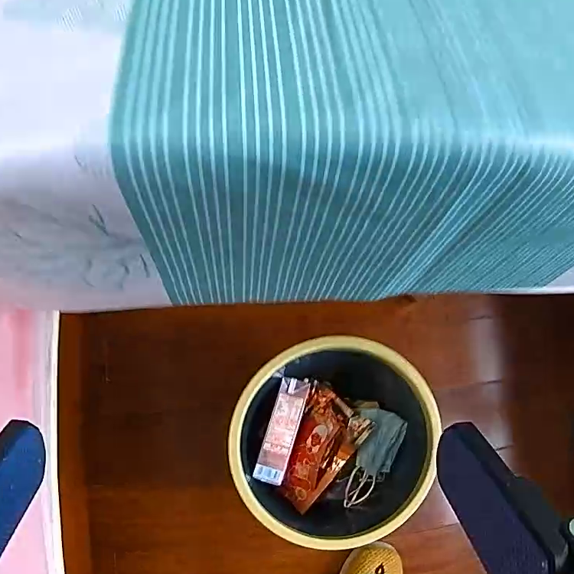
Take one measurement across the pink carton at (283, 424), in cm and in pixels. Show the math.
Real span: about 13.9 cm
Edge pixels: (266, 482), (297, 379)
Span in the image = sqrt((297 - 266)^2 + (482 - 379)^2) = 108 px
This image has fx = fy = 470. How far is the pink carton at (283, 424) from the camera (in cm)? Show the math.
Depth = focal length * real span / span in the image = 470 * 13.9 / 108 = 60.5 cm
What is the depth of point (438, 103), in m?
0.13
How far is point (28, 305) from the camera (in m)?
0.24
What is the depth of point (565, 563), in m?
0.06
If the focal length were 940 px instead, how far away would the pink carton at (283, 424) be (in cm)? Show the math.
Depth = focal length * real span / span in the image = 940 * 13.9 / 108 = 121.0 cm
